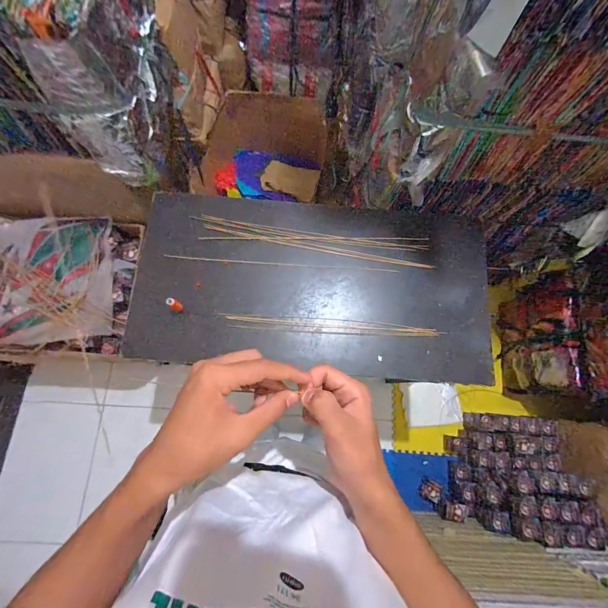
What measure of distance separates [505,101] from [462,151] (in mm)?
134

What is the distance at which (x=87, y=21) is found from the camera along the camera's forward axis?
1.708 ft

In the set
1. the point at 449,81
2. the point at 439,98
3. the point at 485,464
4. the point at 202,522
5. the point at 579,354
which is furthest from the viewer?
the point at 485,464

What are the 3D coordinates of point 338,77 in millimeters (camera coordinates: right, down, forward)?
(147, -975, 1376)

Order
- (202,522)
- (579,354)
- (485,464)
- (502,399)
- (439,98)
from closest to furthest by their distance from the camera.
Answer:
(202,522) → (439,98) → (579,354) → (485,464) → (502,399)

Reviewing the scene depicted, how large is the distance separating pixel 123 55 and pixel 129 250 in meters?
0.565

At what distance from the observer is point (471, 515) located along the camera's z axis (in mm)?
1143

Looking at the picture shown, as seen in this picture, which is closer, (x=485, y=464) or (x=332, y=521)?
(x=332, y=521)

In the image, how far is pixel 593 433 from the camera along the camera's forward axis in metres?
1.074

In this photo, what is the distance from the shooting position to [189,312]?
69.3 cm

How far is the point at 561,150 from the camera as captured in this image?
72.2cm

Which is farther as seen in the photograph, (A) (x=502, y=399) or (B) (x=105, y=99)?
(A) (x=502, y=399)

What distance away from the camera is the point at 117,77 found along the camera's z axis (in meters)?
0.629

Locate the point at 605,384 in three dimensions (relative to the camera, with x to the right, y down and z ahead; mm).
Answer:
(907, 243, 963)

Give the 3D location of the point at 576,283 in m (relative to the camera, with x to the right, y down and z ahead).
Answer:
(0.912, -0.067, 1.070)

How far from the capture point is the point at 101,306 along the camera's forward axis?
981mm

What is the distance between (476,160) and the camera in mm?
768

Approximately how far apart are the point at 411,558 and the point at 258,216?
1.023 m

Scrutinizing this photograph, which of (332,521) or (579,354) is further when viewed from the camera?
(579,354)

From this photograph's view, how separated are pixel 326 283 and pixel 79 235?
80.6cm

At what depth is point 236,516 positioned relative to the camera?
0.308 metres

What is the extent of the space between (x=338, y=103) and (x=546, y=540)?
1.774m

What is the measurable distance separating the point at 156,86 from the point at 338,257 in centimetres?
60.3
